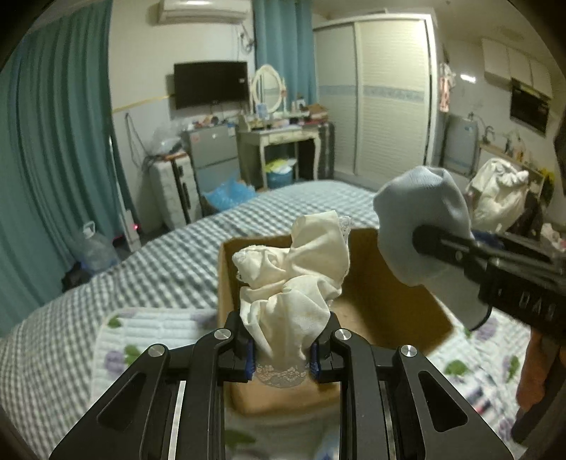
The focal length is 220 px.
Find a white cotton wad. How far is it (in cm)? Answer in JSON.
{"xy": [293, 283], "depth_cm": 8.7}
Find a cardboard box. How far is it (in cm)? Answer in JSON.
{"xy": [392, 315], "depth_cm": 25.3}
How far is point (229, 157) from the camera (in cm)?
166.6
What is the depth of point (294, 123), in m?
1.969
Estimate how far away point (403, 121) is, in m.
1.662
